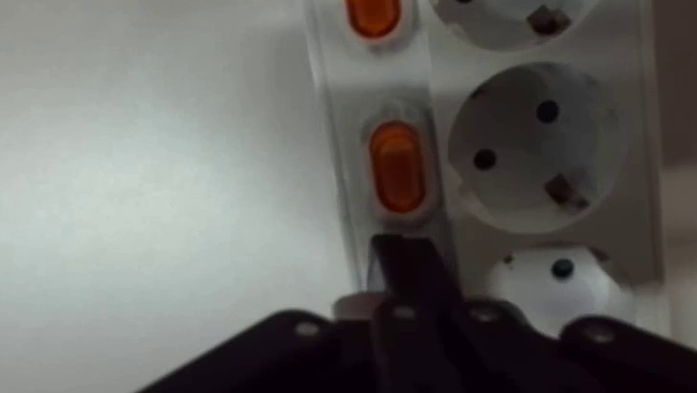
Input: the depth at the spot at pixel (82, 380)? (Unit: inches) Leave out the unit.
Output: 9.1
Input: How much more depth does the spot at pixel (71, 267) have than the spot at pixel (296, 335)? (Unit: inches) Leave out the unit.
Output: 4.0
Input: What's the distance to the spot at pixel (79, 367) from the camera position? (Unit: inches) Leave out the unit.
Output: 9.0
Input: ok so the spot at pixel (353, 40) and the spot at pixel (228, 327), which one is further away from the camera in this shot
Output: spot at pixel (228, 327)
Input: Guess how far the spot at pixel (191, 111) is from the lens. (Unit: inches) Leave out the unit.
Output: 8.1
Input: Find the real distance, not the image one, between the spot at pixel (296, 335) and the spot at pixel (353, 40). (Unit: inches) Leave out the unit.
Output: 3.0
